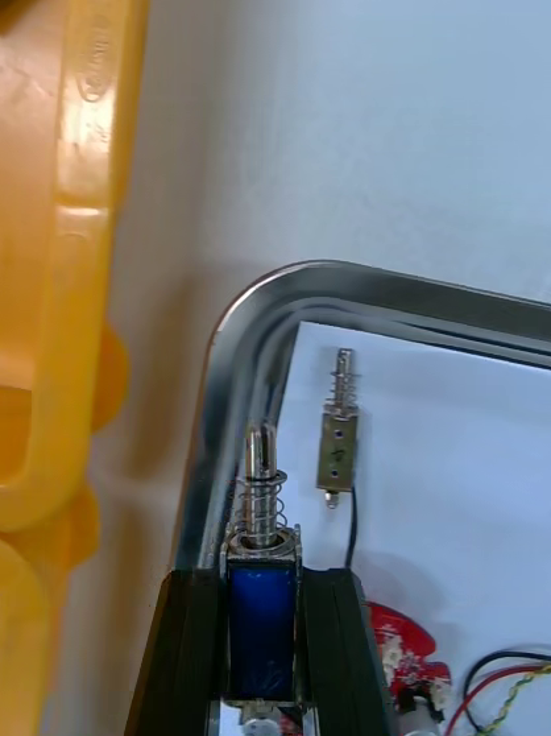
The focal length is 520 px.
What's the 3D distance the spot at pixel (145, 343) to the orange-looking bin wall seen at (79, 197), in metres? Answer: It comes to 0.082 m.
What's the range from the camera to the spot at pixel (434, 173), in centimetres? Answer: Depth: 18.7 cm.
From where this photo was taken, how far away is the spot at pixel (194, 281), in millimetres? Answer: It's 195 mm away.
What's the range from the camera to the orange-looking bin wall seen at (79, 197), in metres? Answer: About 0.125 m.
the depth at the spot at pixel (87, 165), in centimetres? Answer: Estimated at 12.4 cm.
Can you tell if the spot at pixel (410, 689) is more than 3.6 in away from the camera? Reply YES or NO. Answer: YES
